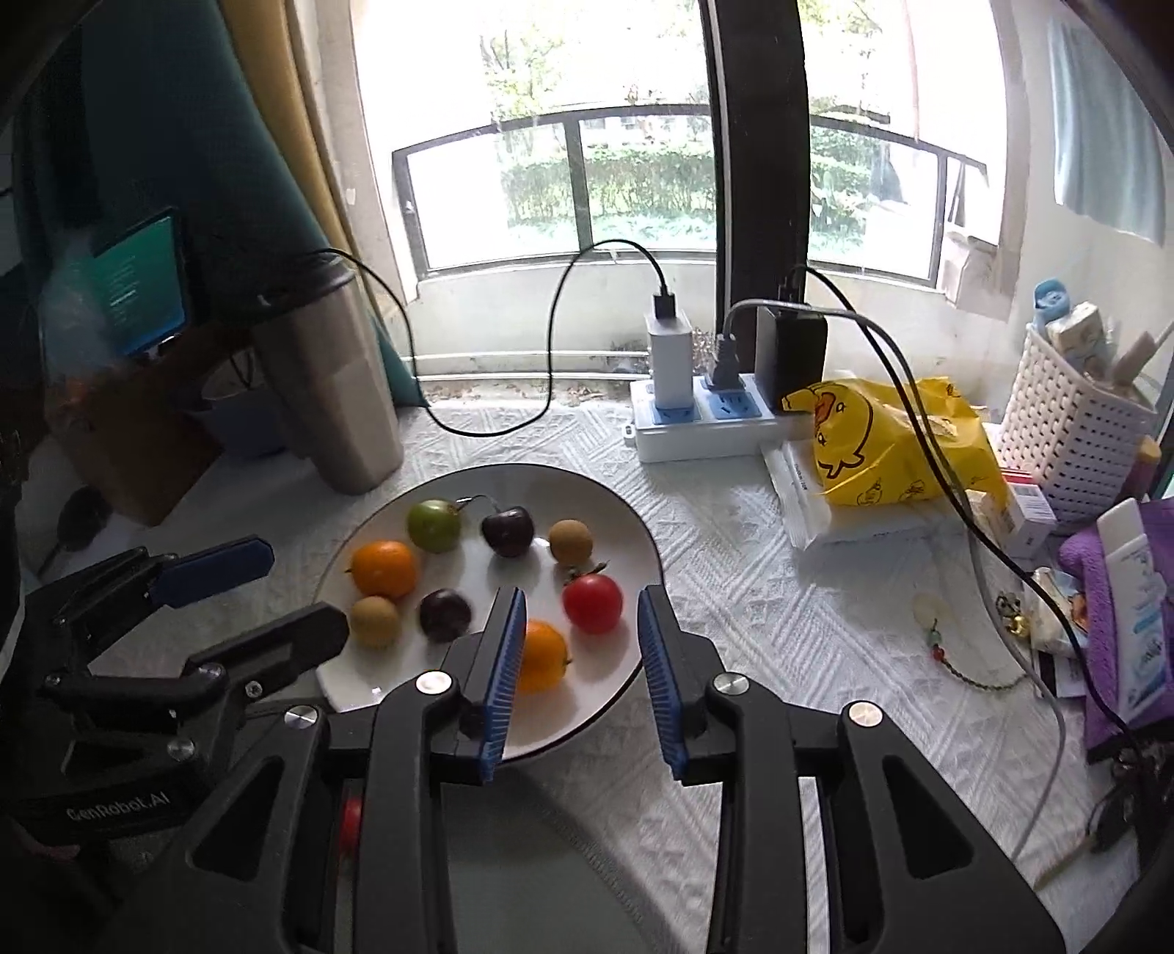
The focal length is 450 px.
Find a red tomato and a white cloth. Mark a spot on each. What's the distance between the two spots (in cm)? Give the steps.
Red tomato: pixel (594, 604), depth ≈ 19.2 cm
White cloth: pixel (770, 585), depth ≈ 21.4 cm
Gap in the image plane ≈ 9.2 cm
Depth gap = 21.4 - 19.2 = 2.2 cm
Straight-line distance = sqrt(gap in the image plane^2 + depth gap^2) = sqrt(9.2^2 + 2.2^2) = 9.5 cm
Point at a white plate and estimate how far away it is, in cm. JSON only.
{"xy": [624, 528], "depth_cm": 22.7}
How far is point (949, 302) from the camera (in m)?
1.261
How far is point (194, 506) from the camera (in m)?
0.319
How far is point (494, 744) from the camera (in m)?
0.071
